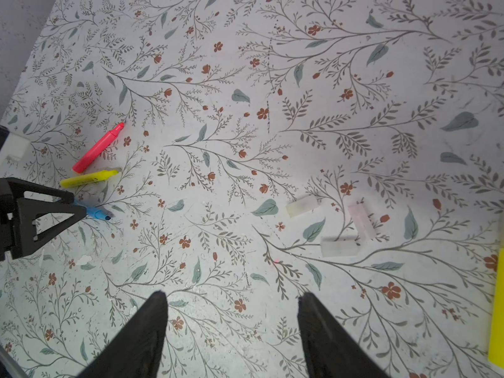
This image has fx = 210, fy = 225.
Operator: Does hugging the left side of the frame give more or less clearance from the red-pink pen at (110,137) than hugging the right side?
A) less B) more
Robot: A
Operator: To line up the gripper with the yellow pen at (100,176), which way, left or right, should the yellow pen at (100,176) be moved in the camera's view?
A) left B) right
Robot: B
Operator: Would the red-pink pen at (110,137) be on the right or left hand side of a person looking over the camera's shoulder?
A) left B) right
Robot: A
